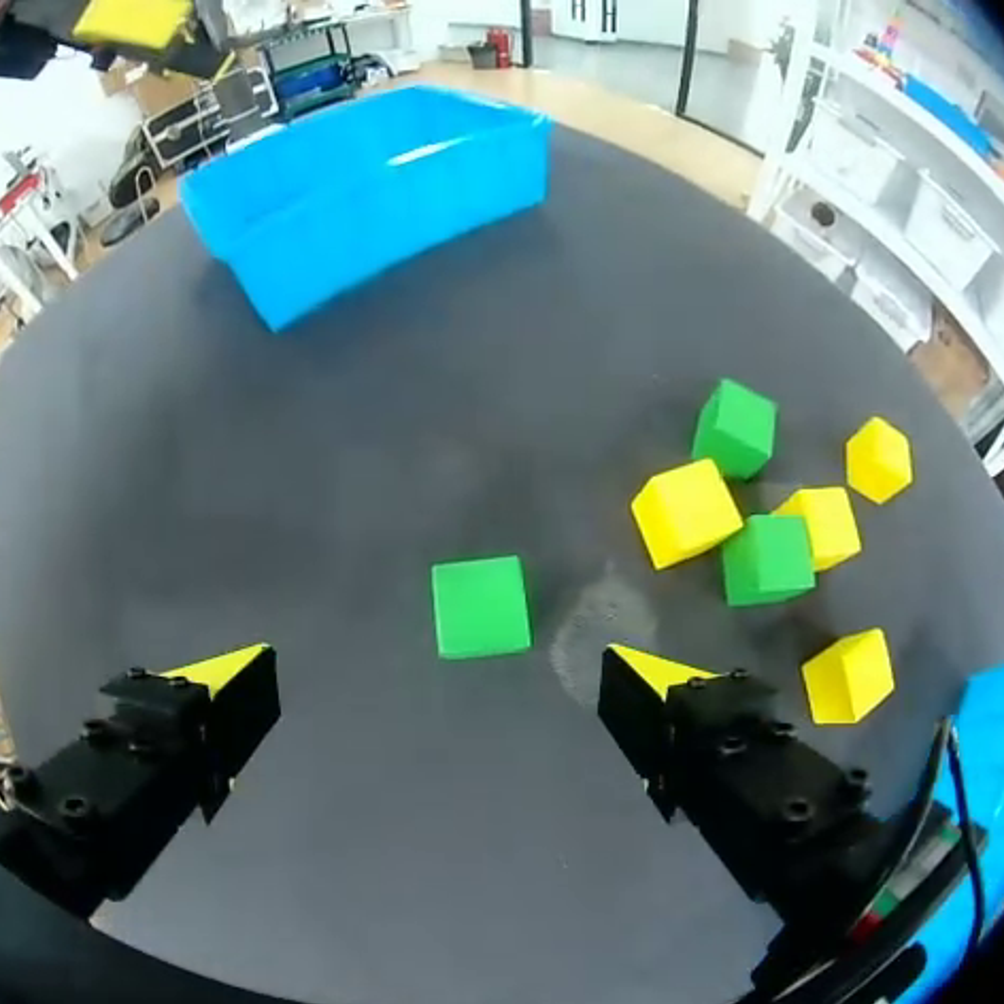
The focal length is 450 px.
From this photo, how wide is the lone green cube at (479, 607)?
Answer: 28 mm.
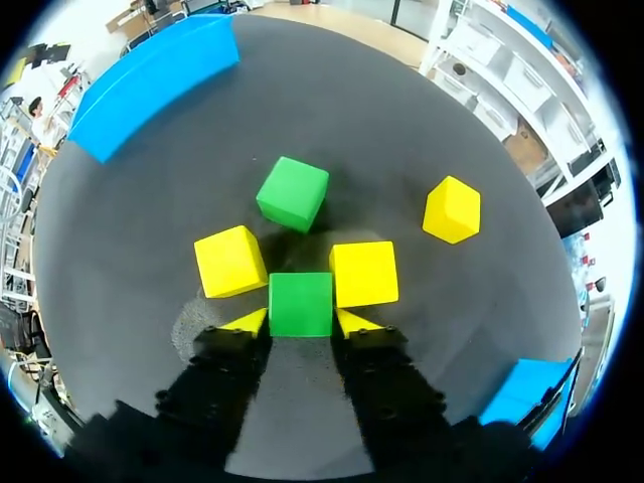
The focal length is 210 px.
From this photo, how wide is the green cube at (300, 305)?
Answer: 29 mm.
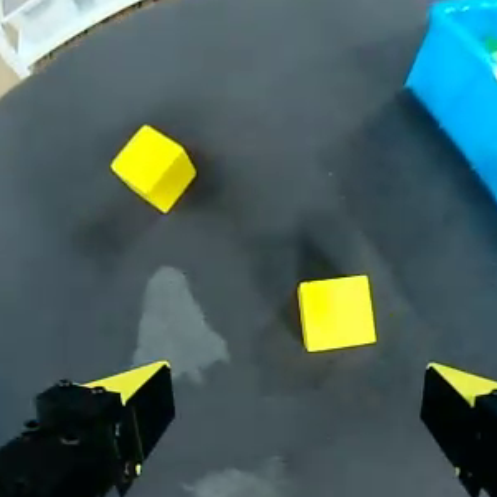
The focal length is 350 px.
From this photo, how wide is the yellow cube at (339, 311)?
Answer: 31 mm.
